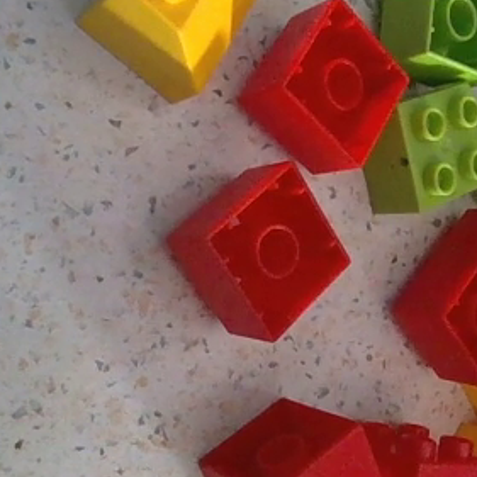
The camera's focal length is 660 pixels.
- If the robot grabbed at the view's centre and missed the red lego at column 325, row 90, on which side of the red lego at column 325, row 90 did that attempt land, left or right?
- Left
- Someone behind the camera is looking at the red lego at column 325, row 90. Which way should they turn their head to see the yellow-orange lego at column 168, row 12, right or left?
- Left
